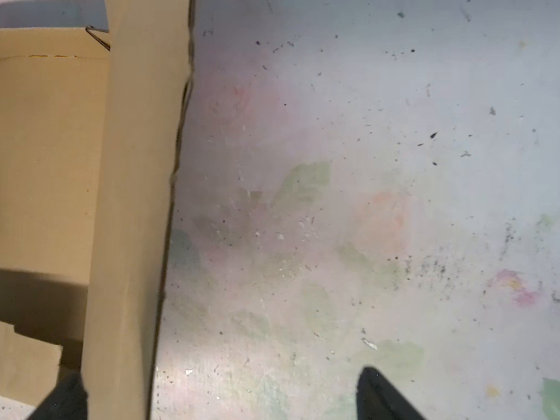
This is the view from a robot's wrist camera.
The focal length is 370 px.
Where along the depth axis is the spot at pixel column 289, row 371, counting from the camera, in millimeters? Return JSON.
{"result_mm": 314}
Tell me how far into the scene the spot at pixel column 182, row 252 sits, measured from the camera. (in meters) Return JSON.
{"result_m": 0.317}
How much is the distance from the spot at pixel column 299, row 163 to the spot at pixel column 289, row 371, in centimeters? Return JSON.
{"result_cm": 15.5}
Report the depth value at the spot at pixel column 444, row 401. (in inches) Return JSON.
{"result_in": 12.0}
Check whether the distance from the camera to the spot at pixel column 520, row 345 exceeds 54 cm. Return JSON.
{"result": false}
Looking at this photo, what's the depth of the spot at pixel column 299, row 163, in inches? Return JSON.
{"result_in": 11.9}
